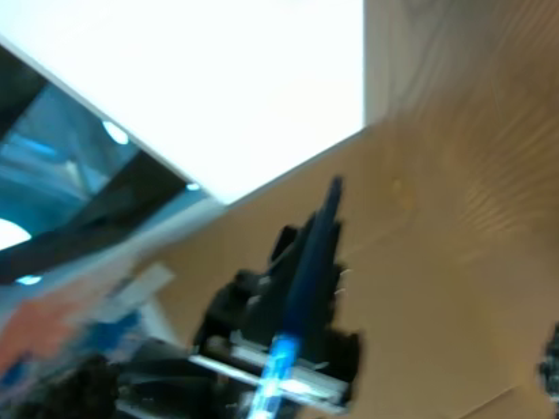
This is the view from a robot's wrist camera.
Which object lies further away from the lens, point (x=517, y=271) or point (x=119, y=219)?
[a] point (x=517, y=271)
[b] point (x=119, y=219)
[b]

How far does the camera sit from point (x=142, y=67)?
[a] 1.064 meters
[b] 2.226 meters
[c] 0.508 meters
[c]

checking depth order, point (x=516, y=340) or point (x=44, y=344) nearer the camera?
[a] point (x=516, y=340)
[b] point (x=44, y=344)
[a]

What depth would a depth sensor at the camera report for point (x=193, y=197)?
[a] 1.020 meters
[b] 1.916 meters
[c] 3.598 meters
[a]

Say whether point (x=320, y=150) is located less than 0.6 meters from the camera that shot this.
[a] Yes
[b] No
[b]

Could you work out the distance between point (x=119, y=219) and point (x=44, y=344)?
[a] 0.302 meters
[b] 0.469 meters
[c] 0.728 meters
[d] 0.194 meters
[a]

